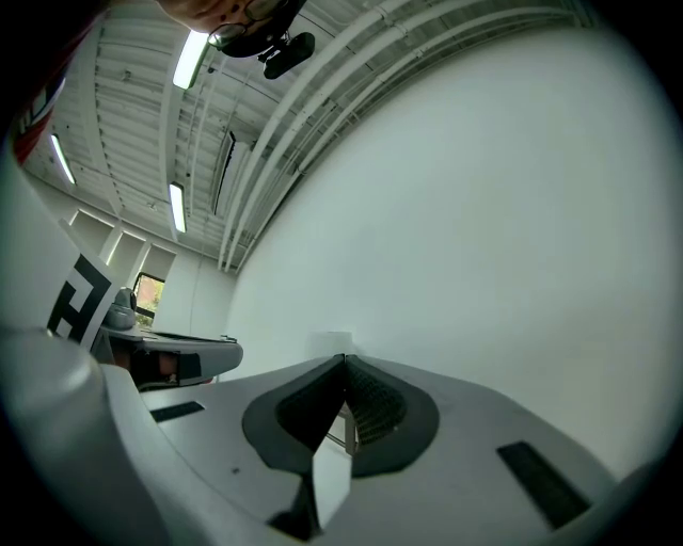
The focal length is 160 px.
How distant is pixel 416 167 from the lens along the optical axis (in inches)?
14.78

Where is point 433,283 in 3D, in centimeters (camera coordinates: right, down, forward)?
(15.4, 1.7, 25.7)

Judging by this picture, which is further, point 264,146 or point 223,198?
point 223,198

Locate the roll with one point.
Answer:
[329,344]

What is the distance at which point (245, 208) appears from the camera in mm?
1760

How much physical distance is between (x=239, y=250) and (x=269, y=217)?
1628 mm

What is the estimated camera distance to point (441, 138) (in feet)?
1.115

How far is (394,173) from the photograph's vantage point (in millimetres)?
443

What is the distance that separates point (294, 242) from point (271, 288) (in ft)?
1.072

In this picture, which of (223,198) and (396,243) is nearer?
(396,243)

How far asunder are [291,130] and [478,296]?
5.086ft

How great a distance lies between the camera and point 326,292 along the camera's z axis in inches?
19.52

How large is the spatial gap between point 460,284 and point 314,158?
1768 millimetres

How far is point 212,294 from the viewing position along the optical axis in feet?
10.566

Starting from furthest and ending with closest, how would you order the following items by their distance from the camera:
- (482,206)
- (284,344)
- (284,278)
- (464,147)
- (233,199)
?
(233,199), (284,278), (284,344), (464,147), (482,206)

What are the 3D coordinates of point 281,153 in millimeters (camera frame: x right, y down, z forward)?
(-555, -1063, 1180)

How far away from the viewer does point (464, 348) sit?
186 millimetres

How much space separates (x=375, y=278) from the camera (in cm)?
36.3
